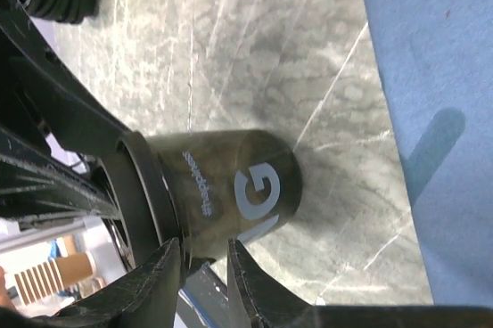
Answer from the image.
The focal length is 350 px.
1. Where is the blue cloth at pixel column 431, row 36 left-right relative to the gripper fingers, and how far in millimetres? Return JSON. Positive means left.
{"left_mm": -82}
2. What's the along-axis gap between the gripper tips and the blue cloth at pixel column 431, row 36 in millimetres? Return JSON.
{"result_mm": 44}
